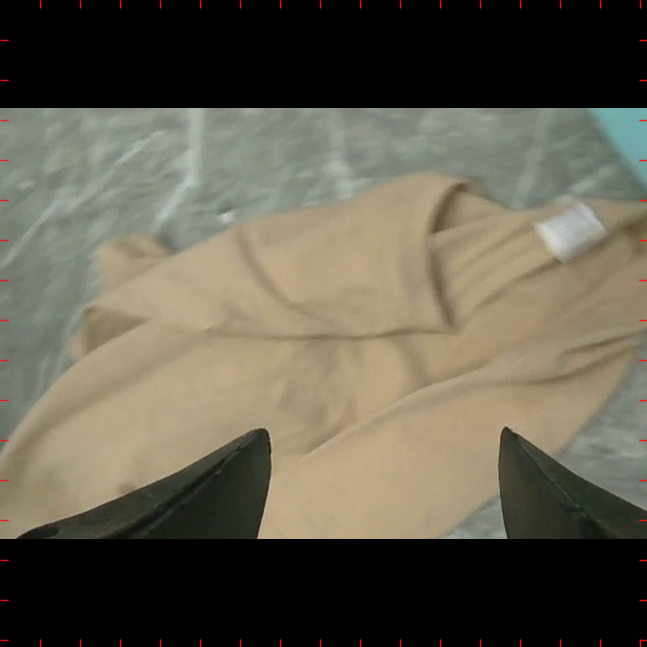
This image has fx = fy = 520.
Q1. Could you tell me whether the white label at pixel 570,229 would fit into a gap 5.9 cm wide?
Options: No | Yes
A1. Yes

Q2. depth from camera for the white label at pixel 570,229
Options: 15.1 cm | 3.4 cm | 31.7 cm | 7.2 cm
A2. 31.7 cm

